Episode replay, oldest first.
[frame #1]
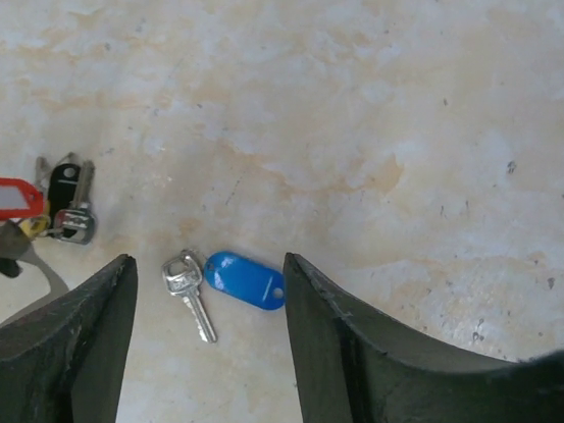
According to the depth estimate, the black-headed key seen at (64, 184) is 26.1 cm from the camera.
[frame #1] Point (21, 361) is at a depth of 6.1 cm.
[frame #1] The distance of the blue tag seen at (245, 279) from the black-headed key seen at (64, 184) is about 12.9 cm.
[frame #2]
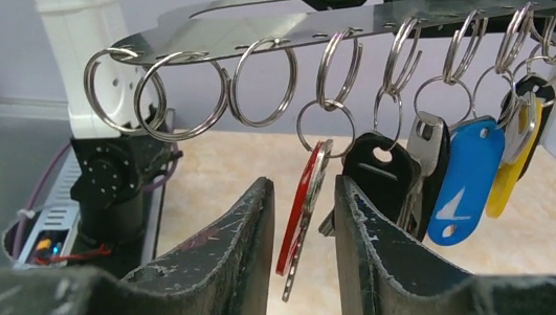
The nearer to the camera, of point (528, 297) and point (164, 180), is point (528, 297).
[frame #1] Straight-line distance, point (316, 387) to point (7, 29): 31.8 cm.
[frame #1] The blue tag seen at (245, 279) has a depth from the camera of 23.9 cm.
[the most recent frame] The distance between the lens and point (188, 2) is 68.6 cm.
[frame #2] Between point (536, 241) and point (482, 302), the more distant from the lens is point (536, 241).
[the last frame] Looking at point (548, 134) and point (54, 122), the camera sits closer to point (54, 122).
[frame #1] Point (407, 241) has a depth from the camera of 23.3 cm.
